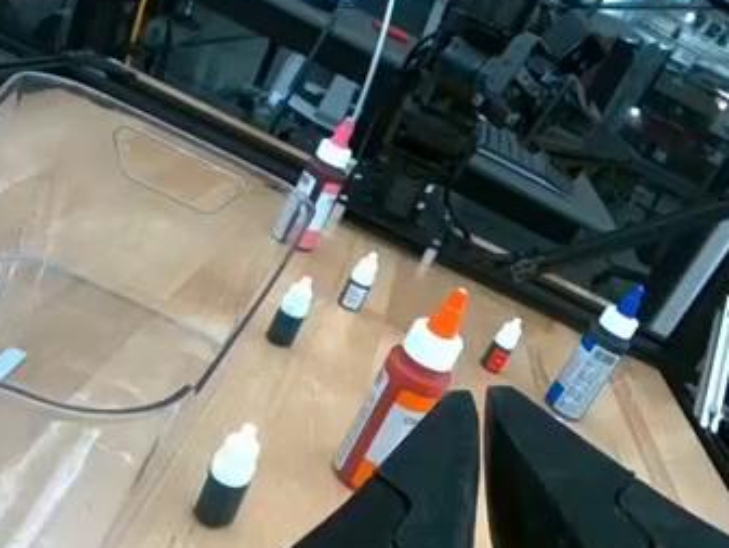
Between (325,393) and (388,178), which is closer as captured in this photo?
(325,393)

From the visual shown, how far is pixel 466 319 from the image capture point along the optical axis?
0.660 meters

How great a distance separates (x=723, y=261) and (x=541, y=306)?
20.8 centimetres

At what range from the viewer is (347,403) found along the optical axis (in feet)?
1.426

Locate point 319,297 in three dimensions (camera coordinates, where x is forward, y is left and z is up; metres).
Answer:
(0.556, 0.035, -0.019)

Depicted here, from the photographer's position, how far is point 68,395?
1.104ft

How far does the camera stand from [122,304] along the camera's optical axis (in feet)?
1.393

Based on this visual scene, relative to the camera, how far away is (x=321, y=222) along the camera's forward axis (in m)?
0.633

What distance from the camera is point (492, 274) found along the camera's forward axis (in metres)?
0.780

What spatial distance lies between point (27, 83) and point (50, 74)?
6.7 cm

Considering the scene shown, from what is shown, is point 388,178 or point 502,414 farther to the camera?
point 388,178

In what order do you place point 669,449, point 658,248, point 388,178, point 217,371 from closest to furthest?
point 217,371, point 669,449, point 388,178, point 658,248

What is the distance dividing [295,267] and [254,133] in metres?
0.301

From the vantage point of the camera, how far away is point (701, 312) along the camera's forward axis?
767mm

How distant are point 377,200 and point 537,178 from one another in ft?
1.438

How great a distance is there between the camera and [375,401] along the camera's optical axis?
13.94 inches

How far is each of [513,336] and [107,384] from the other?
345 mm

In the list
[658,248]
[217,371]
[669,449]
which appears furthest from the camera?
[658,248]

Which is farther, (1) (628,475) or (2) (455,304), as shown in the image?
(2) (455,304)

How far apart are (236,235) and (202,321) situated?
15.8 centimetres

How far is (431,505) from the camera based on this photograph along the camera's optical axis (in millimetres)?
66

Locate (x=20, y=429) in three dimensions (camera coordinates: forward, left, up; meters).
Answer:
(0.305, 0.146, -0.067)

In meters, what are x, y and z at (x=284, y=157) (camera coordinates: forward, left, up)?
(0.827, 0.091, 0.135)
